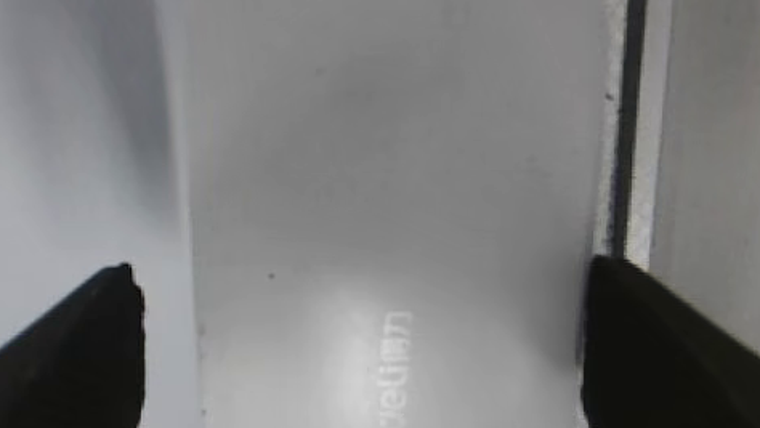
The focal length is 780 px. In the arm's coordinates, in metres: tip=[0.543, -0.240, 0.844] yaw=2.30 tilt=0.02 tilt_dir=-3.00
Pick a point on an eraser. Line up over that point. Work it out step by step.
Eraser: pixel (385, 146)
Going straight down, the gripper lands at: (362, 293)
Offset right in the picture ≈ 0.004 m
Offset up in the picture ≈ 0.024 m
Picture right, in the arm's axes = (cos(yaw), sin(yaw)) = (cos(2.30), sin(2.30)) = (-0.666, 0.746)
Picture up, in the arm's axes = (-sin(yaw), cos(yaw)) = (-0.746, -0.666)
Move = offset right * picture right + offset up * picture up = 0.004 * (-0.666, 0.746) + 0.024 * (-0.746, -0.666) = (-0.021, -0.013) m
New position = tip + move = (0.543, -0.240) + (-0.021, -0.013) = (0.522, -0.253) m
Length of the move = sqrt((-0.021)^2 + (-0.013)^2) = 0.025 m
Lined up already (within 0.02 m)? 0.025 >= 0.02, so no
